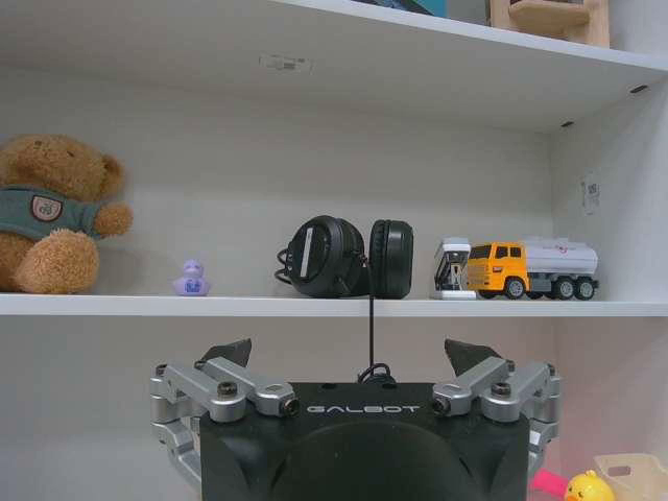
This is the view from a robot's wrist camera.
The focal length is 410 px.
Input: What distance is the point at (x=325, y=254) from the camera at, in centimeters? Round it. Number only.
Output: 46
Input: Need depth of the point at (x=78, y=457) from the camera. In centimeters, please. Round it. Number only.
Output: 57
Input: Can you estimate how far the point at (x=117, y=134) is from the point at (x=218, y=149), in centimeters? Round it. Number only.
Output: 15
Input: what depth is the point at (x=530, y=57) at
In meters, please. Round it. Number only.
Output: 0.54
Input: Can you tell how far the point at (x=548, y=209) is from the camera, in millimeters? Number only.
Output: 787
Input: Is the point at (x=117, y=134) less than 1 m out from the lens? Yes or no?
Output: yes
